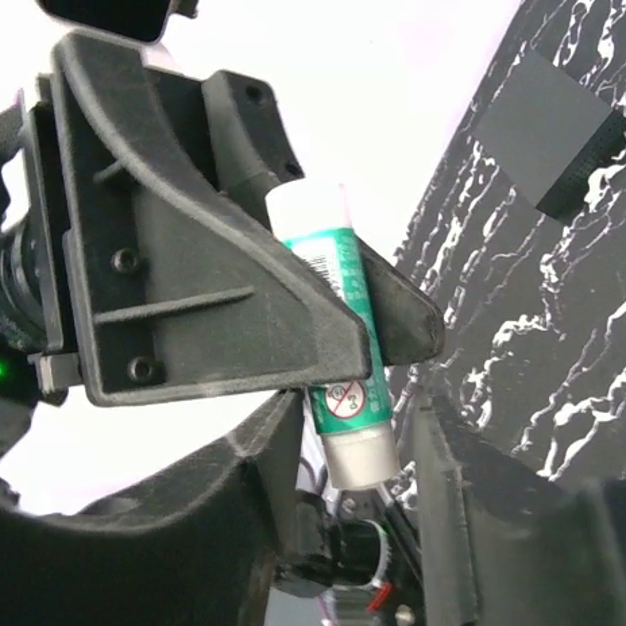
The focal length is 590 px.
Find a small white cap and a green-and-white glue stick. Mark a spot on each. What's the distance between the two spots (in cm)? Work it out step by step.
Small white cap: pixel (362, 459), depth ≈ 13.6 cm
Green-and-white glue stick: pixel (310, 223), depth ≈ 13.9 cm
Offset across the image ≈ 5.7 cm
Depth offset = 13.9 - 13.6 = 0.3 cm
Total distance = sqrt(offset across the image^2 + depth offset^2) = sqrt(5.7^2 + 0.3^2) = 5.7 cm
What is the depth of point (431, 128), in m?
0.73
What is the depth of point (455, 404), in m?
0.56
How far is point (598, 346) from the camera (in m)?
0.44
